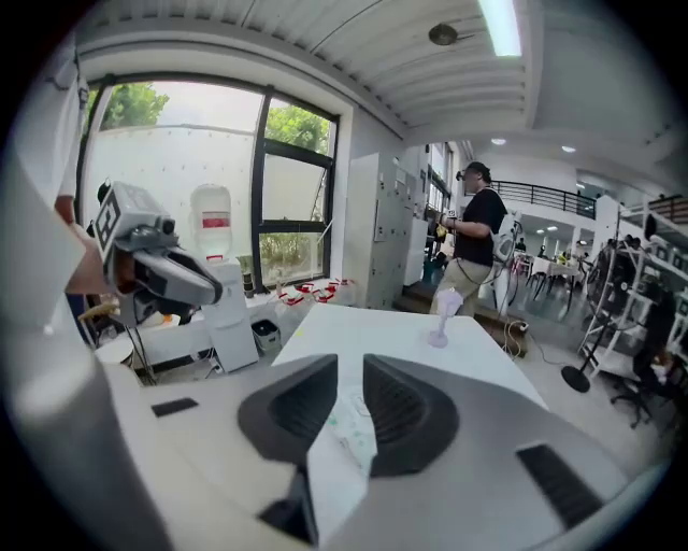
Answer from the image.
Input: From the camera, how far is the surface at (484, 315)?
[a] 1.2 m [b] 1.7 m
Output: [b] 1.7 m
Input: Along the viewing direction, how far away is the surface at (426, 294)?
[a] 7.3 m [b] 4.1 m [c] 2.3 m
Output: [c] 2.3 m
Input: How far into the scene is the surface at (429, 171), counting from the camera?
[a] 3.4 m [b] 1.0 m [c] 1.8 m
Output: [a] 3.4 m
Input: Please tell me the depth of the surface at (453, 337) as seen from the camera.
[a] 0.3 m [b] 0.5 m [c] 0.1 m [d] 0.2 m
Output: [b] 0.5 m
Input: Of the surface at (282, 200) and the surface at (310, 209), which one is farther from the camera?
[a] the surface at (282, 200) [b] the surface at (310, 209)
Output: [b] the surface at (310, 209)
